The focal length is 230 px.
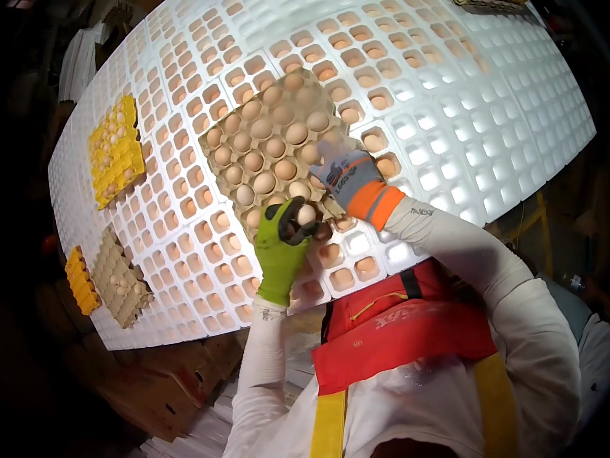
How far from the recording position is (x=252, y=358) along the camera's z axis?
34.3 cm

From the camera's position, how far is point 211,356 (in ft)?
4.22

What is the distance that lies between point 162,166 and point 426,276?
0.71 m

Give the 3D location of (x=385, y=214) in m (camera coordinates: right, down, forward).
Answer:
(0.108, -0.019, 0.300)

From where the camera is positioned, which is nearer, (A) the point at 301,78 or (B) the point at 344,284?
(A) the point at 301,78

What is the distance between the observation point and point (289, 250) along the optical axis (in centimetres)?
34.6

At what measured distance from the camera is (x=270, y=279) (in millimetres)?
355

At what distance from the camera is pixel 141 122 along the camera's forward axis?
1.718 ft

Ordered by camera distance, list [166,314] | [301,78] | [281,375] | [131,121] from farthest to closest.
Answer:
[166,314] → [131,121] → [301,78] → [281,375]

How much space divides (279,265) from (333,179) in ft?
0.49

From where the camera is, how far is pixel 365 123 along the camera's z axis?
41.5cm

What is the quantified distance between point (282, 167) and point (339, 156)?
0.14 metres

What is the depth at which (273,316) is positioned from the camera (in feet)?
1.12

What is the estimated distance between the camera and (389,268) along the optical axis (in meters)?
0.45

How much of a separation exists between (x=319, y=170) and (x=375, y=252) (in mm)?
206

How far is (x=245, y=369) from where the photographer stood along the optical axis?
34.0 cm

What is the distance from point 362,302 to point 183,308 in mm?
503

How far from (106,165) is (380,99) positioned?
2.667 feet

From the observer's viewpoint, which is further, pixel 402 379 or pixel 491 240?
pixel 491 240

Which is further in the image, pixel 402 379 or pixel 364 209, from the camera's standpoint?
pixel 364 209

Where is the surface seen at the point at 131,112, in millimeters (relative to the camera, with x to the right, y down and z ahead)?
(-530, -358, 505)

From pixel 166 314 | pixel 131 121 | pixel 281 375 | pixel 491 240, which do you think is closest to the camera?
pixel 491 240

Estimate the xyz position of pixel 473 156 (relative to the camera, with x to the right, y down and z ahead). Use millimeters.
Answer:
(400, -166, 427)
